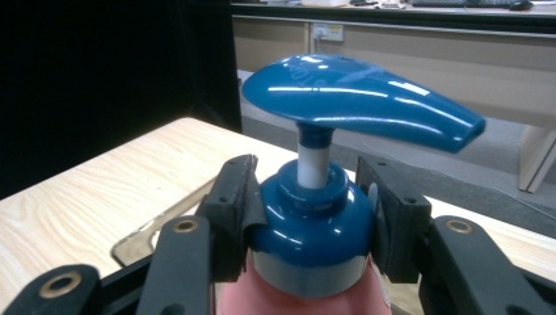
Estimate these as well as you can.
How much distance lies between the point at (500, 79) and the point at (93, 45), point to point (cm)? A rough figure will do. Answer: About 160 cm.
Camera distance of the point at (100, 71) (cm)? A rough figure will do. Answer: About 99 cm.
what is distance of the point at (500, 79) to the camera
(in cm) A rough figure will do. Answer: About 122 cm.
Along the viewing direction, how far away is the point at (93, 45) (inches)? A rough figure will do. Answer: About 37 in.
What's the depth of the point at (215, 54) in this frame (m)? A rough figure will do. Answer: About 1.32 m.
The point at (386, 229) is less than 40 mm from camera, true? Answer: No.
